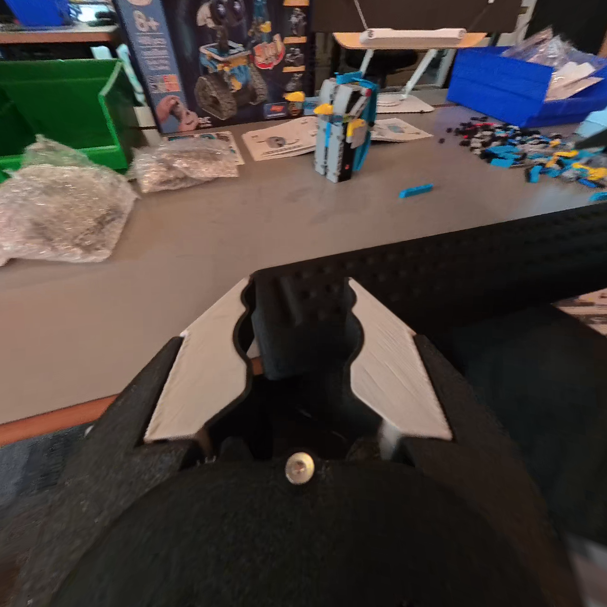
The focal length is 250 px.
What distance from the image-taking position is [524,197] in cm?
37.0

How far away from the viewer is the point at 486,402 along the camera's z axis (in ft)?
0.838

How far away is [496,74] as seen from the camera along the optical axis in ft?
1.881

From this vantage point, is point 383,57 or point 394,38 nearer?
point 394,38

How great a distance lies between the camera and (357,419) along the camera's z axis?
0.073 metres

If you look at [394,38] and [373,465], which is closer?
[373,465]

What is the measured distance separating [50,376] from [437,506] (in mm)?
254

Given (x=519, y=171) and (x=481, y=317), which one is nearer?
(x=481, y=317)

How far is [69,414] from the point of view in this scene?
0.580 feet

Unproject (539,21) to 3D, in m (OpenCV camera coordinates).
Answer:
(1.104, -1.319, 1.192)

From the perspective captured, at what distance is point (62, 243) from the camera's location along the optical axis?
25.7 centimetres

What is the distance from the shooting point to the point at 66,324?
21.7 cm

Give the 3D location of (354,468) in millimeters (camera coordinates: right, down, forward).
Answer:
(10, 33, 52)

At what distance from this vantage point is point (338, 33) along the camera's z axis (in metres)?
0.507

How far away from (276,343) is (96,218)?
0.273 metres

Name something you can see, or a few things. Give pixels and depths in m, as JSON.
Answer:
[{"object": "loose blue brick", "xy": [416, 190], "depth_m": 0.365}, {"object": "long black perforated plastic beam", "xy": [460, 262], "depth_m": 0.245}, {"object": "upright grey-and-blue brick model", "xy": [341, 131], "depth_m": 0.337}, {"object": "grey table", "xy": [229, 229], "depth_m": 0.308}]

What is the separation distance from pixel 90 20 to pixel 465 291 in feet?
8.140
